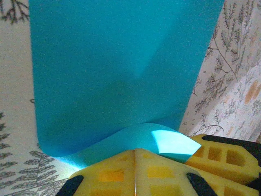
Q1. So how far away from us is the point at column 33, row 134 in this picture (centimetres)?
A1. Around 5.9cm.

Q2. So how far away from us is the sheet @ column 114, row 69 in this picture (centimetres)?
A2. Around 7.1cm.

Q3. So how far away from us is the point at column 44, row 175 in this picture (centimetres)?
A3. Around 6.8cm.

Q4. So how far away from us is the point at column 157, row 163 in this picture (centimetres)?
A4. Around 7.2cm.

Q5. So how far away from us is the point at column 134, row 128 in this picture (centimetres)?
A5. Around 9.5cm.

